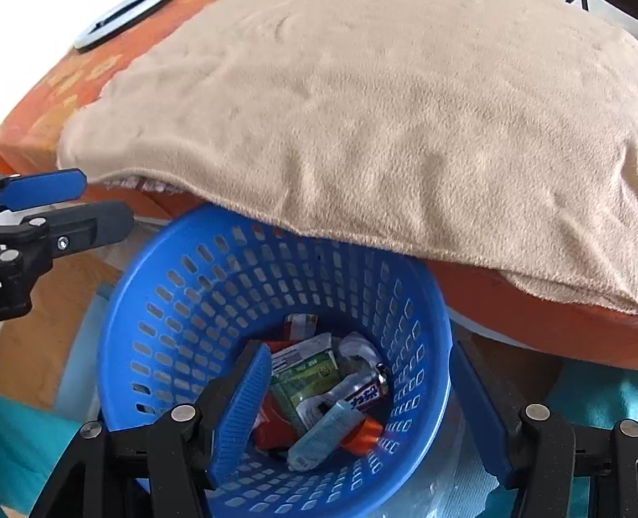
- How long would a straight line from pixel (x=155, y=376) to pixel (x=503, y=75) be? (in inches)
- 14.6 inches.
- What distance is pixel (x=458, y=480) from the camera at? (in inches)
- 12.4 inches.
- What's the camera's distance to pixel (x=359, y=350)? (in inches)
- 14.3 inches.
- How far does pixel (x=155, y=376) lie from the point of view of this shot? (in inches)
- 9.9 inches.
